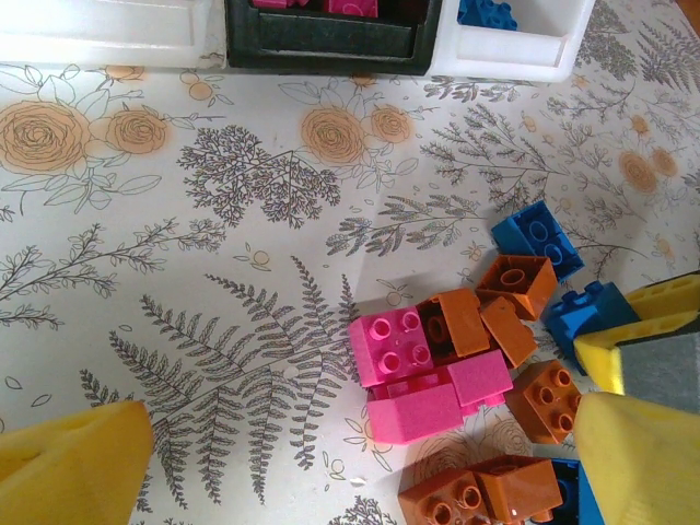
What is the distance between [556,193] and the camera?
0.30 metres

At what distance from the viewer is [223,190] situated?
22.0 centimetres

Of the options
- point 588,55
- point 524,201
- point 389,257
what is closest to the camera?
point 389,257

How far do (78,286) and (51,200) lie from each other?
1.68 inches

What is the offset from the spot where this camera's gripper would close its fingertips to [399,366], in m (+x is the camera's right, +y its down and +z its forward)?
(0.020, 0.014, 0.104)

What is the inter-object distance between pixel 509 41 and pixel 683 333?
0.20 metres

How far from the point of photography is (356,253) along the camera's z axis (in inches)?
9.17

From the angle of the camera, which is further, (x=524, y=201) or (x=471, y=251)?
(x=524, y=201)

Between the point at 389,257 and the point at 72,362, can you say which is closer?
the point at 72,362

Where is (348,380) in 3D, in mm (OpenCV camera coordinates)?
(-3, 57, 208)

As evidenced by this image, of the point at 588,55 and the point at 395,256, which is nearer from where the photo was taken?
the point at 395,256

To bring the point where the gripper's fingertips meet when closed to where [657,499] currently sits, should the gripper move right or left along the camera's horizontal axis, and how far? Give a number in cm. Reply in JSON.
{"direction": "right", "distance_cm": 4.8}

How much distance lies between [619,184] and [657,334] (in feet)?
0.60

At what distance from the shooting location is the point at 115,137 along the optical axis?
0.21 meters

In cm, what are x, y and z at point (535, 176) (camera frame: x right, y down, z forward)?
(13.0, -6.2, 30.3)

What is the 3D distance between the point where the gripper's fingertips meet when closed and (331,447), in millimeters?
113

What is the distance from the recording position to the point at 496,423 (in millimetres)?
226

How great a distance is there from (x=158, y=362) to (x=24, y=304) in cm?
5.8

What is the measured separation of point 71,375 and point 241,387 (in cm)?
6.7

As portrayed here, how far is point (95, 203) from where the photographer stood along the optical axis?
0.643 ft

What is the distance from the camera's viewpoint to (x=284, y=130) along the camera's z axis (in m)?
0.24

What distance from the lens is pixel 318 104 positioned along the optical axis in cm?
25.9

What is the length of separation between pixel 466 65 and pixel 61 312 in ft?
0.85

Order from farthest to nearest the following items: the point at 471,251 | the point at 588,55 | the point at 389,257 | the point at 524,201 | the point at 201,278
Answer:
1. the point at 588,55
2. the point at 524,201
3. the point at 471,251
4. the point at 389,257
5. the point at 201,278

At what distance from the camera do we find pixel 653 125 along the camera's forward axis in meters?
0.38

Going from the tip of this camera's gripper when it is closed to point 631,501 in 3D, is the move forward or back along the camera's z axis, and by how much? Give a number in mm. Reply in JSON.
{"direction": "back", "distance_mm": 18}

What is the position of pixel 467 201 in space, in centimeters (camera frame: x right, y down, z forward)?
(7.3, -3.9, 27.3)
